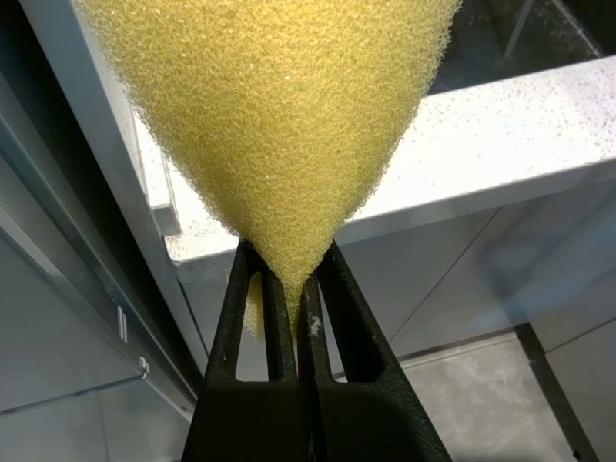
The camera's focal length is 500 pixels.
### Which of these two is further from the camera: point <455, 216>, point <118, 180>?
point <455, 216>

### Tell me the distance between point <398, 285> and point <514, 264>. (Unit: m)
0.156

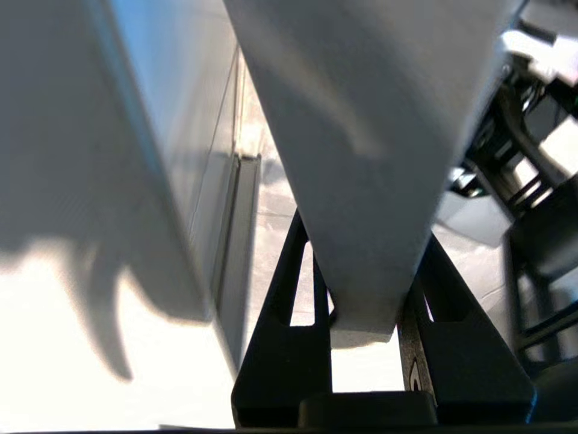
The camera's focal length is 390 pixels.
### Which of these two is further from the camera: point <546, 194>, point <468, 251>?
point <468, 251>

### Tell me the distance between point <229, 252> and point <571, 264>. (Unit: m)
0.607

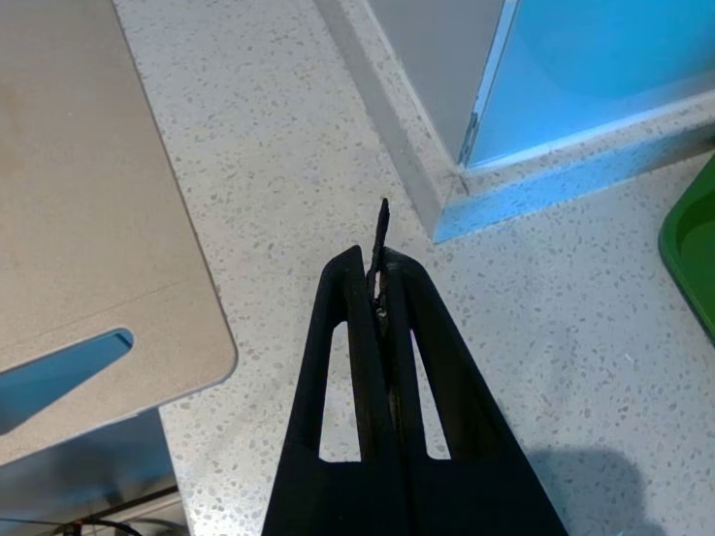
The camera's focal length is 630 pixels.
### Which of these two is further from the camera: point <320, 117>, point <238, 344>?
point <320, 117>

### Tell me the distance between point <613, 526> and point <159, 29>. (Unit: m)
0.414

